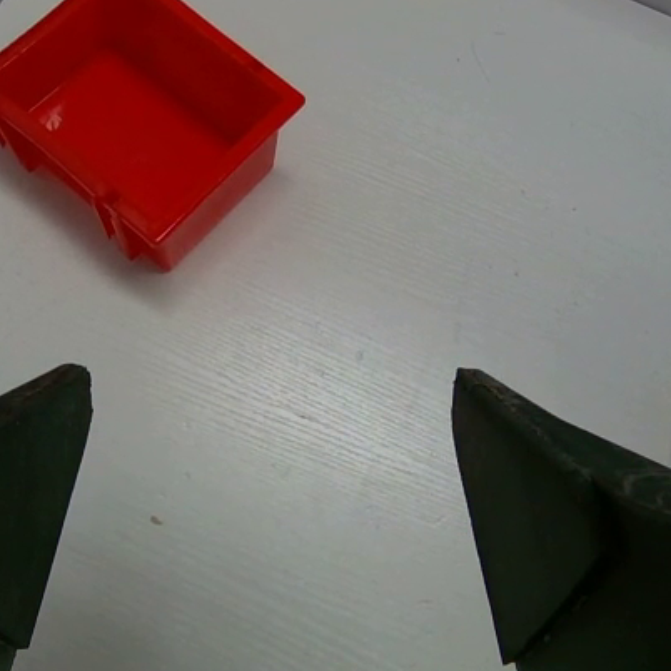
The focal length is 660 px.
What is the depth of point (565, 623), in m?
0.086
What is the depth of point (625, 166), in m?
0.461
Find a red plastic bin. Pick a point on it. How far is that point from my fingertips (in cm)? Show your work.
Where the fingertips would meet: at (267, 382), depth ≈ 14.9 cm
Red plastic bin: at (124, 94), depth ≈ 43.7 cm
Forward = object depth − fingertip depth = 43.7 − 14.9 = 28.8 cm
Right of the fingertips ≈ -10.6 cm
Down from the fingertips ≈ -16.0 cm
Total distance = √(forward² + right² + down²) = √(28.8² + (-10.6)² + (-16.0)²) = 34.6 cm
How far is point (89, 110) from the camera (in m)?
0.431
